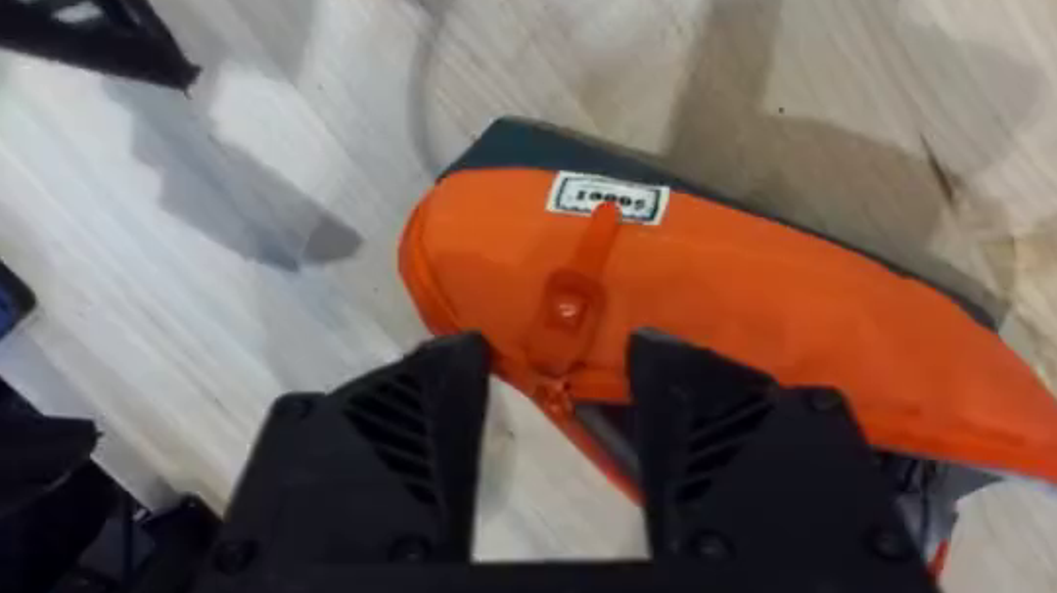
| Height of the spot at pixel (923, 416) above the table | 4 inches |
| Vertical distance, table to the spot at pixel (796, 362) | 3 inches |
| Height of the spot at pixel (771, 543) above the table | 8 inches |
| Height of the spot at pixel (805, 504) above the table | 7 inches |
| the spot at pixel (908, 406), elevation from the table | 4 inches |
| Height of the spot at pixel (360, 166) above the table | 0 inches |
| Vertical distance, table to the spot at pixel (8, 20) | 6 inches |
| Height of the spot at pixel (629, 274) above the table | 3 inches |
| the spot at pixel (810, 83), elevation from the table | 0 inches |
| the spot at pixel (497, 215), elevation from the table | 2 inches |
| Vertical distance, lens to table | 10 inches |
